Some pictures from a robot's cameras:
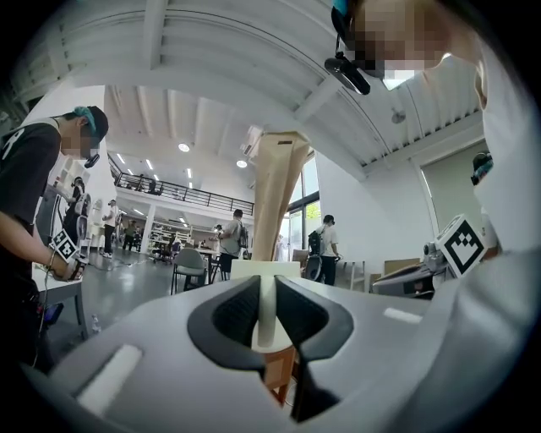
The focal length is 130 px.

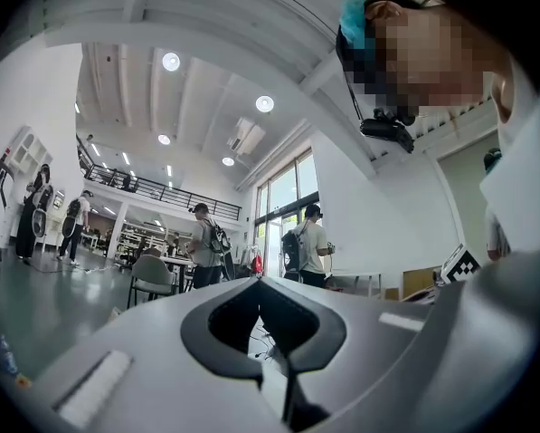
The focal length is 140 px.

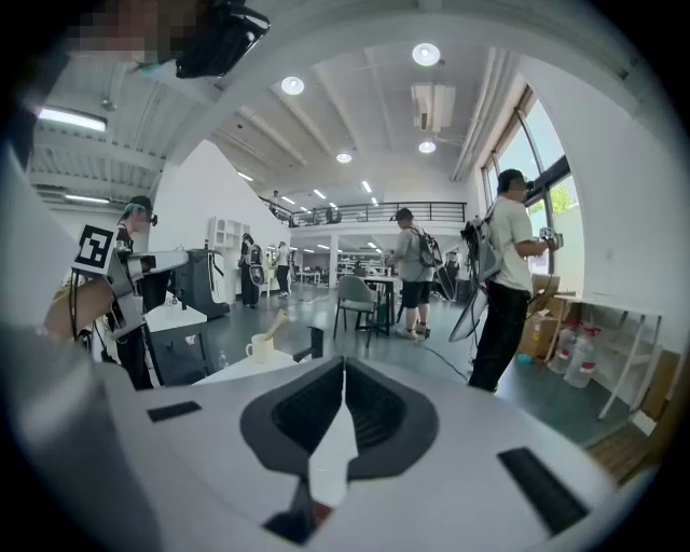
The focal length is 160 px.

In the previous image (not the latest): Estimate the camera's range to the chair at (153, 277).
I'd say 1.00m.
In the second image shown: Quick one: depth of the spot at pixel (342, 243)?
Depth: 2.45m.
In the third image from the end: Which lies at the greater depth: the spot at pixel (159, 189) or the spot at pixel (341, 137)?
Probably the spot at pixel (159, 189).
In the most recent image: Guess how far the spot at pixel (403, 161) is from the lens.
Roughly 5.67m from the viewpoint.
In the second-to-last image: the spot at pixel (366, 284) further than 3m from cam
no
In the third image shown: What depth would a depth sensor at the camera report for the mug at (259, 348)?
I'd estimate 0.53m.
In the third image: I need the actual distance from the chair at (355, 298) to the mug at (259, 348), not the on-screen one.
About 1.24m, straight-line.
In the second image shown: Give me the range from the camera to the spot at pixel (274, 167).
Depth: 5.31m.
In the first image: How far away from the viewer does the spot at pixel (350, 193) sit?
Somewhere near 2.57m.
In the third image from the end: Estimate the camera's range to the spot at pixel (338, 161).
About 1.92m from the camera.
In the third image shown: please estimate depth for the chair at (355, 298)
About 1.71m.
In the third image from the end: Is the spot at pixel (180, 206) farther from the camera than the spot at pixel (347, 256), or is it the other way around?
The spot at pixel (180, 206) is further away.
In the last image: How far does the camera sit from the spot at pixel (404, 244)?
Somewhere near 1.80m.
